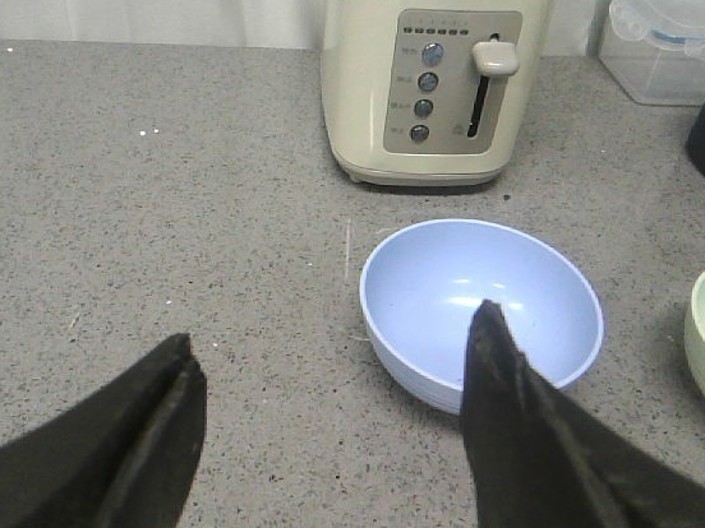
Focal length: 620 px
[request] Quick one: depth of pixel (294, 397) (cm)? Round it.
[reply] 36 cm
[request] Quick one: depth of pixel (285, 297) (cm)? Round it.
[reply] 42 cm
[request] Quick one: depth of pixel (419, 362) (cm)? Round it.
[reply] 38 cm
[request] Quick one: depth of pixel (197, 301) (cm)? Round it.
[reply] 41 cm
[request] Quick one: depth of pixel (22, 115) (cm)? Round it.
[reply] 56 cm
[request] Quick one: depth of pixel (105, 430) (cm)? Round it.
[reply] 8 cm
